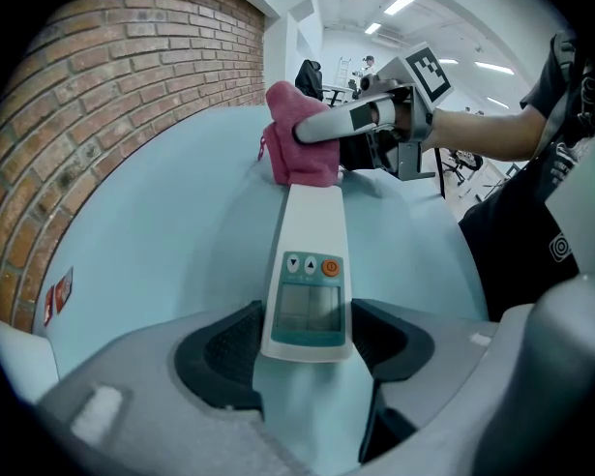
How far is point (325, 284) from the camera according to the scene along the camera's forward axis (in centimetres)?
9.3

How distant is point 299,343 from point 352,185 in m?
0.188

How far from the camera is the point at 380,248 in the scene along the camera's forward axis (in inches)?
5.29

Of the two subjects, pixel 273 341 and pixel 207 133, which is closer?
pixel 273 341

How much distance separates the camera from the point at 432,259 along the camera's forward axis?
0.129m

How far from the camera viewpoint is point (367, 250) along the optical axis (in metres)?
0.132

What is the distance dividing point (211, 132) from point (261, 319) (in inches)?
16.43

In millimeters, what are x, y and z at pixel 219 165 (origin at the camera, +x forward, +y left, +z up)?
(196, 122, 110)

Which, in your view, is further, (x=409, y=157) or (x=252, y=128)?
(x=252, y=128)

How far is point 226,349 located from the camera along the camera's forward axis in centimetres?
5.3

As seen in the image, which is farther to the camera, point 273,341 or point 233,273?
point 233,273

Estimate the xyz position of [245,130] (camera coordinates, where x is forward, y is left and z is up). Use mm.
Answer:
(283, 125, 250)

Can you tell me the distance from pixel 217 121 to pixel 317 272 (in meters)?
0.511

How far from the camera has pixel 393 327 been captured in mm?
51

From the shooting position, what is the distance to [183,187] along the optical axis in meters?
0.169

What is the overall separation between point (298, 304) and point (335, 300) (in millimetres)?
24

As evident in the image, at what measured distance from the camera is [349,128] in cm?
10.8
